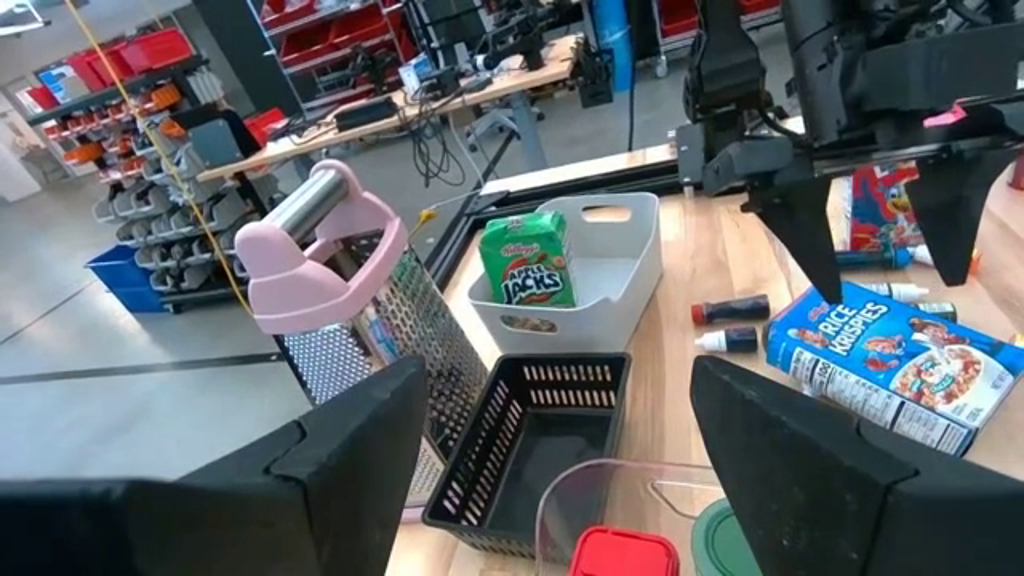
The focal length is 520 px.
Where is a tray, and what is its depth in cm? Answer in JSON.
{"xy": [549, 410], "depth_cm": 43.8}
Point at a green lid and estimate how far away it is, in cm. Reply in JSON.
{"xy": [730, 551], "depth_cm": 20.2}
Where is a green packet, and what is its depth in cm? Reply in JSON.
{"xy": [524, 242], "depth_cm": 45.3}
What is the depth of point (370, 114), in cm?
213.3
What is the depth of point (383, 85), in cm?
264.9
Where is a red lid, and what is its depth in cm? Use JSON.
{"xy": [616, 552], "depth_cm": 24.0}
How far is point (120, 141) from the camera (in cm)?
264.2
